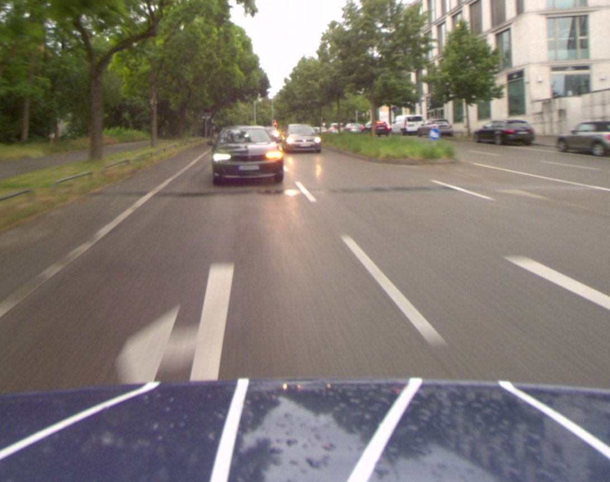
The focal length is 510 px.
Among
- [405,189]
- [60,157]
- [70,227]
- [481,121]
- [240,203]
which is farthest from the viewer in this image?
[481,121]

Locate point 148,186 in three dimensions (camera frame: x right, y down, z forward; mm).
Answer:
(-4146, -1388, 12990)

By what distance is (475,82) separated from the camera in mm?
33507

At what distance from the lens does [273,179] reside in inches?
551

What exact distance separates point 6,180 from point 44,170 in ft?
8.44

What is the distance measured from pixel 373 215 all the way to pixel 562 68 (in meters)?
36.6

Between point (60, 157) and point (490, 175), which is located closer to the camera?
point (490, 175)

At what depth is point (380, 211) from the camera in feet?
31.2

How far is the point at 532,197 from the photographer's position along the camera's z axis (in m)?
11.1

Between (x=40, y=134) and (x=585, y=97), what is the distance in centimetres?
3425

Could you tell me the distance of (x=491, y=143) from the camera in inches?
1214

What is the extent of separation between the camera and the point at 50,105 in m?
23.2

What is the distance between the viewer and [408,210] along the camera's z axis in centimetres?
954

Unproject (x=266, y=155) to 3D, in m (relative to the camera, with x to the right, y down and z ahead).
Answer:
(-1.09, -2.25, 13.40)

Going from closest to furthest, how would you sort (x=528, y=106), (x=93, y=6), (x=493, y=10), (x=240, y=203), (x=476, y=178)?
1. (x=93, y=6)
2. (x=240, y=203)
3. (x=476, y=178)
4. (x=528, y=106)
5. (x=493, y=10)

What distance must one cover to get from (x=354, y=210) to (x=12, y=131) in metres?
19.3

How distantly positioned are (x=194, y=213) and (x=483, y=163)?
12.4m

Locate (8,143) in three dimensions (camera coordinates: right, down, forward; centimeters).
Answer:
(-1362, -426, 2157)

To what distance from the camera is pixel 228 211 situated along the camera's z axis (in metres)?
9.61

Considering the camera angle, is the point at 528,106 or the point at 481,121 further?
the point at 481,121

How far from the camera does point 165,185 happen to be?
1311 cm

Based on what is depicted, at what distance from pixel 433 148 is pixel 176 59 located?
1558cm

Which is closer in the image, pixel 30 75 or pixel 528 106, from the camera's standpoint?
pixel 30 75
